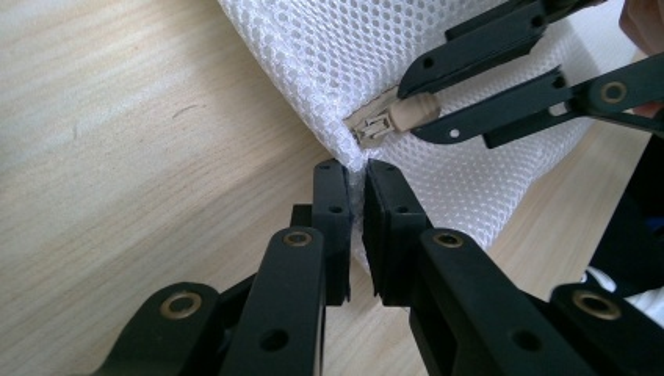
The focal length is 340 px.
Operator: How far away from the viewer does pixel (x=606, y=173) sit (millimeters)? Just the number.
Robot: 227
Operator: which of pixel (x=298, y=240) and pixel (x=119, y=220) does the camera see from farther away
Robot: pixel (x=119, y=220)
Operator: Which is closer to the camera if you compare pixel (x=542, y=243) and pixel (x=63, y=287)?
Robot: pixel (x=63, y=287)
Operator: How far apart, point to point, are pixel (x=237, y=155) and pixel (x=248, y=165) (millimeters)? Just the number.
Robot: 5
Operator: What distance is there between pixel (x=606, y=173) and pixel (x=542, y=243) (millimeters)? Just the number.
Robot: 94
